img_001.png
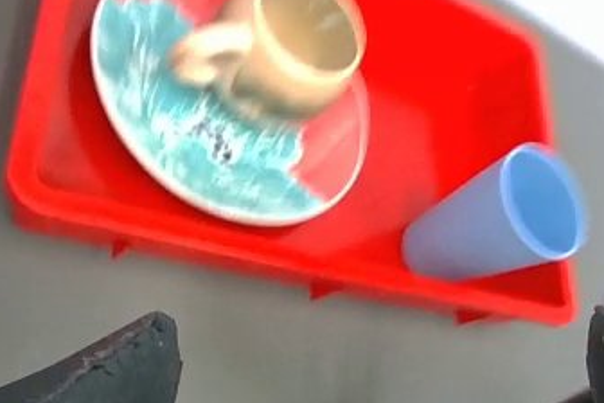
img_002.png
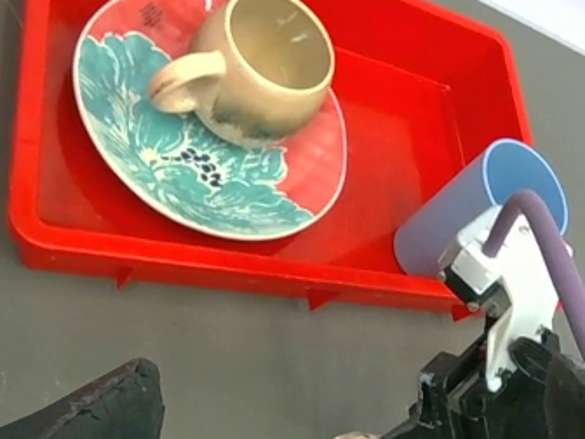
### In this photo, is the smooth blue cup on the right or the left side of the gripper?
Right

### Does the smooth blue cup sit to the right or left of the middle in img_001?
Right

